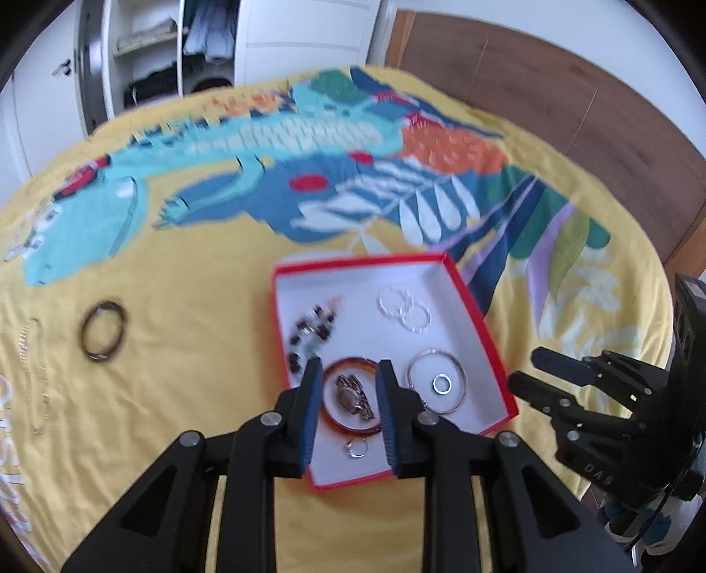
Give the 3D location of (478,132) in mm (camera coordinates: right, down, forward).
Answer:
(301, -384, 495)

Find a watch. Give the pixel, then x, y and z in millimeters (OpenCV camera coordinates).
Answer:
[353,396], at (3, 90, 233)

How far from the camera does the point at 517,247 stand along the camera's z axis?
38.7 centimetres

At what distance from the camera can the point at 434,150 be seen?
50.3 centimetres

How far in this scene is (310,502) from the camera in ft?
0.56

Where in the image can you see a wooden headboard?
(573, 110)

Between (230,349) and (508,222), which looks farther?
(508,222)

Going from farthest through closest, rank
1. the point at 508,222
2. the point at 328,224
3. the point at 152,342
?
the point at 508,222
the point at 328,224
the point at 152,342

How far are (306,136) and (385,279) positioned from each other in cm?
40.2

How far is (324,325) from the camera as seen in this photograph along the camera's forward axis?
0.27 meters

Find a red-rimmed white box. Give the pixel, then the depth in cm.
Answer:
(457, 327), 29.0 cm

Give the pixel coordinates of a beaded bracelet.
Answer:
[311, 332]

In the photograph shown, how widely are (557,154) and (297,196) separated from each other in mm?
587

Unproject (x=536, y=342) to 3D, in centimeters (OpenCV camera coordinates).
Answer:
(23.7, 5.7, 28.1)

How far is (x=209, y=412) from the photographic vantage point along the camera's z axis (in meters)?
0.20

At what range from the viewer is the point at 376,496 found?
7.18 inches

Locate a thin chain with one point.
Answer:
(32,375)

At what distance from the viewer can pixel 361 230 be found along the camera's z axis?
1.161 feet

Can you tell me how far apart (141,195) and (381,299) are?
17.19 inches

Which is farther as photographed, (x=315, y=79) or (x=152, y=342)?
(x=315, y=79)

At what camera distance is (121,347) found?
21.1 centimetres

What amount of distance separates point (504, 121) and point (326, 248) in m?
0.66

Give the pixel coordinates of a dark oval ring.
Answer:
[103,337]
